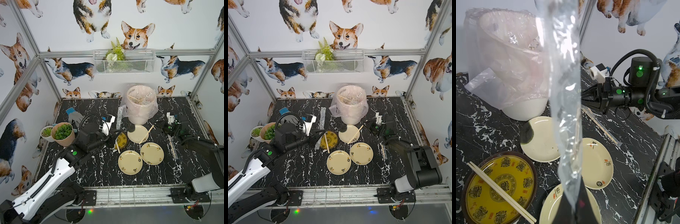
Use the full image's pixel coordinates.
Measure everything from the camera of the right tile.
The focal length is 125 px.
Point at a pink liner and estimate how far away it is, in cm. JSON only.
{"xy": [508, 78], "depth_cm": 26.0}
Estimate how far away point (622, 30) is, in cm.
64.6
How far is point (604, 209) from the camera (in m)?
0.34
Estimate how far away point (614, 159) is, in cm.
44.9
